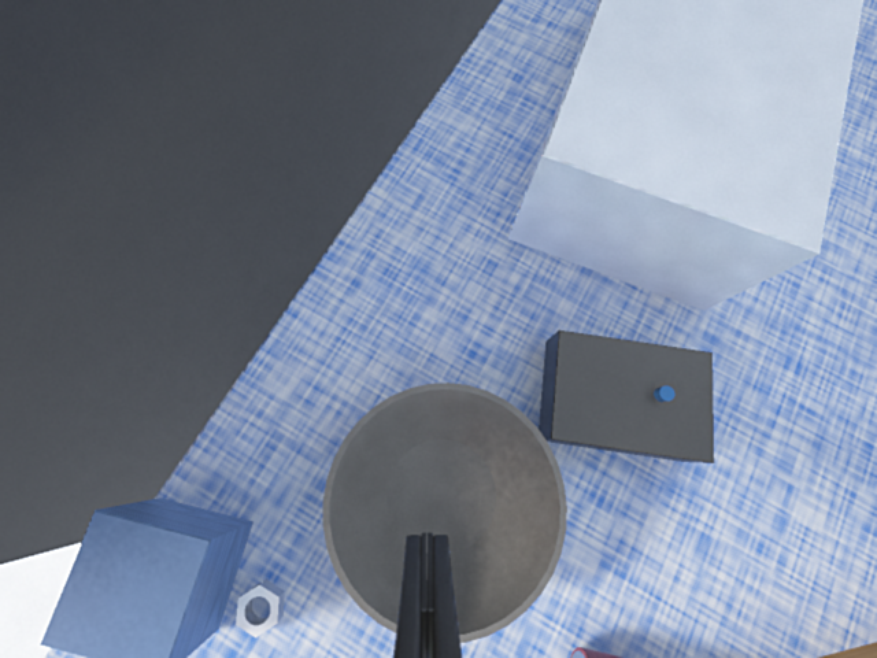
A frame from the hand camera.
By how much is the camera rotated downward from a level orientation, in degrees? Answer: 75
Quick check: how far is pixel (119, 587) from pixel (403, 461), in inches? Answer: 5.1
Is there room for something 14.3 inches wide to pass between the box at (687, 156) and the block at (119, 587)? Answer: No.
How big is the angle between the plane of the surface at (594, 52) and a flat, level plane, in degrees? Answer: 0
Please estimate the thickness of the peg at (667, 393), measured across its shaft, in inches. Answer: 0.3
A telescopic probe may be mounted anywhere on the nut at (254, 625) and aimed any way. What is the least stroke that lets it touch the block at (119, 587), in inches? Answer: 0.3
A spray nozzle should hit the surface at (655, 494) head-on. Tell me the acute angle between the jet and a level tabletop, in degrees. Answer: 90
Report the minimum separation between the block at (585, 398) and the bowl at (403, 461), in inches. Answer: 0.4
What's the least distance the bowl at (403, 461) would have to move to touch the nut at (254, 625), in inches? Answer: 1.8
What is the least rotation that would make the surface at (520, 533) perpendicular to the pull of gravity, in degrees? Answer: 56
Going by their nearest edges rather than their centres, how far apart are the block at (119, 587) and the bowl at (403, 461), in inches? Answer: 1.8
